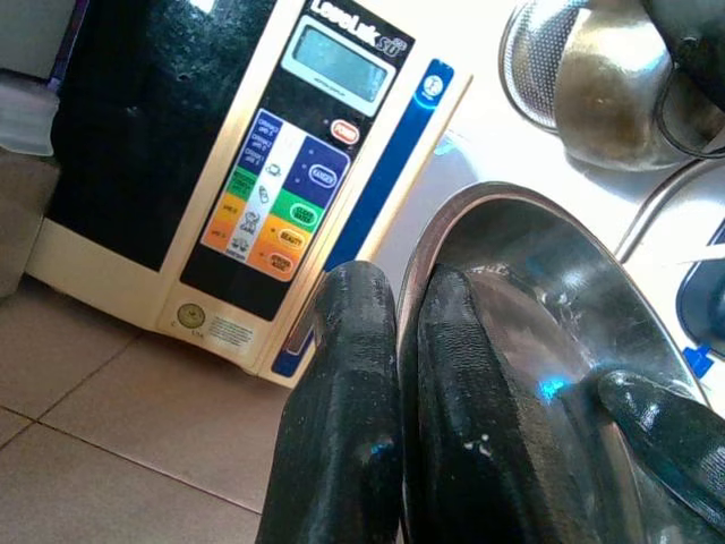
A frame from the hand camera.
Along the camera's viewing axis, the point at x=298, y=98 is 297 mm out.
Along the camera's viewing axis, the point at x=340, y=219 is 322 mm out.
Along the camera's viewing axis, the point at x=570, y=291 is 191 mm out.
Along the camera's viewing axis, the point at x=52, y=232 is 305 mm out.
